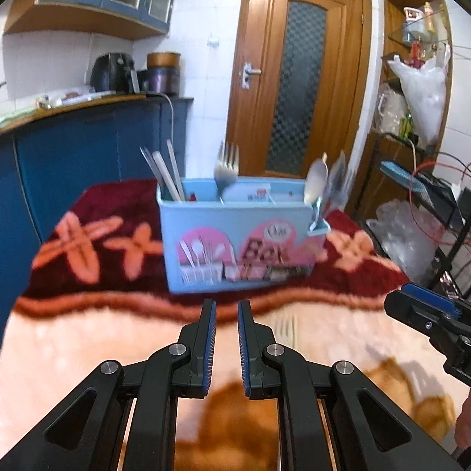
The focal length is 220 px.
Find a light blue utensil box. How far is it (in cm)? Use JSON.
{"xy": [218, 246], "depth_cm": 20.9}
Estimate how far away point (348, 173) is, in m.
0.236
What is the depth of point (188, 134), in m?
1.437
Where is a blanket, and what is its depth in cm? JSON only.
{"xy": [98, 300], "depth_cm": 20.5}
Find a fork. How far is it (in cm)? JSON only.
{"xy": [226, 169], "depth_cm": 23.2}
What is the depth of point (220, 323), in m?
0.211
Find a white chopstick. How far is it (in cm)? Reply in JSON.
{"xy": [156, 154], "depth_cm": 19.9}
